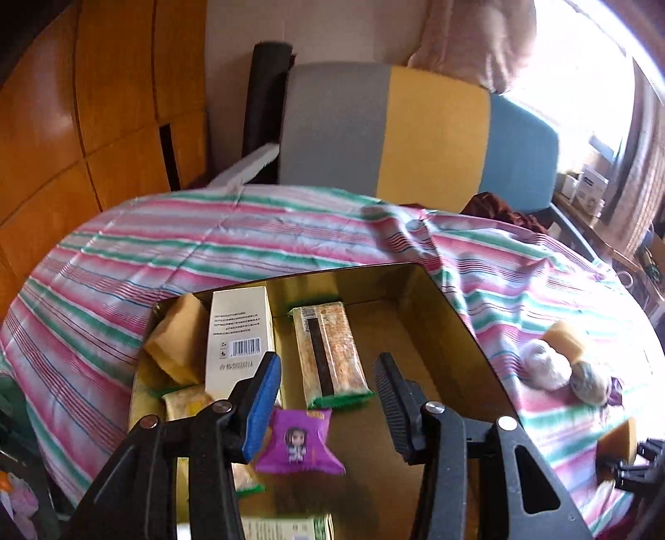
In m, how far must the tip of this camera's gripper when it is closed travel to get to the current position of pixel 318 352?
0.080

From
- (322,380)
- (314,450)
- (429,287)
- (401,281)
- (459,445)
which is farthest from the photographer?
(401,281)

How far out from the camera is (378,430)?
0.590 feet

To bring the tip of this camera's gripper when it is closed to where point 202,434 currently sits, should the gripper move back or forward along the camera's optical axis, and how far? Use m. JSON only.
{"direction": "back", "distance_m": 0.071}

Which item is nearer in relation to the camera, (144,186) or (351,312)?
(351,312)

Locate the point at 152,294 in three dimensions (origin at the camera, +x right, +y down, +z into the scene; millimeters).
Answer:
(-224, 7, 272)

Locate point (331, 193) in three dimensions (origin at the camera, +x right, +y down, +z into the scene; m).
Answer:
(0.007, -0.168, 0.427)

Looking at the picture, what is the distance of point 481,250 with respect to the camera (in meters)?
0.357

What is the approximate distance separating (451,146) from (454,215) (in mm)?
437

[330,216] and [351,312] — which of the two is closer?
[351,312]

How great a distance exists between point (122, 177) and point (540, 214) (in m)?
1.586

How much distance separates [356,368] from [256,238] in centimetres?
24.4

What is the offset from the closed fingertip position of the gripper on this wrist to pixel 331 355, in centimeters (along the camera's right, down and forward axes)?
(0.3, 2.1, 7.6)

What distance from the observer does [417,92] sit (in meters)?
0.633

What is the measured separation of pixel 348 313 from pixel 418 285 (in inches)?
3.11

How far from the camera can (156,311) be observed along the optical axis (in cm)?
19.8

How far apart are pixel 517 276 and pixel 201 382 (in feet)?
1.472

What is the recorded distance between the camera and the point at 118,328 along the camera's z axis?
9.12 inches

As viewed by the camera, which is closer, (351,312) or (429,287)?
(429,287)

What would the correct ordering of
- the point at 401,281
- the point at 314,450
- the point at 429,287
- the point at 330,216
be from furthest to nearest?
1. the point at 330,216
2. the point at 401,281
3. the point at 429,287
4. the point at 314,450

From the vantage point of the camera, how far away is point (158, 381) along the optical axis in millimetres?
175

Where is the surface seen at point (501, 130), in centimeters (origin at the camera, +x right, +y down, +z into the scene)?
(62.6, -57.0, 62.0)

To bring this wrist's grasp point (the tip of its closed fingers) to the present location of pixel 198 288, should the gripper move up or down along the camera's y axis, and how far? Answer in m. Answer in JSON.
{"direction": "up", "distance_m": 0.036}

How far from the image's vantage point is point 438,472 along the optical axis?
0.150ft

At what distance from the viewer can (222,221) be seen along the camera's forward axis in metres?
0.389

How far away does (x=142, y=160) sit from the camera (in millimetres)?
680

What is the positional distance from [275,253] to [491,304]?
290 millimetres
